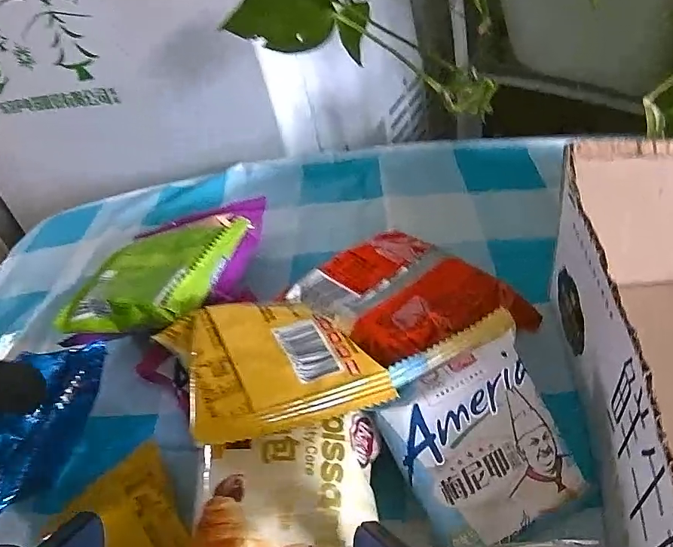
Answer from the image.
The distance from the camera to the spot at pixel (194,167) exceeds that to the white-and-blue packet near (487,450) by 275 millimetres.
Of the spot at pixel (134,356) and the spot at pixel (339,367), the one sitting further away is the spot at pixel (134,356).
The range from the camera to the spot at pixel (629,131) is 523 millimetres.
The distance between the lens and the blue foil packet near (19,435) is 189 millimetres.
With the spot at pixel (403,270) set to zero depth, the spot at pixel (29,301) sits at 77 millimetres.
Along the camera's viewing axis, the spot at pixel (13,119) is 526 millimetres out.
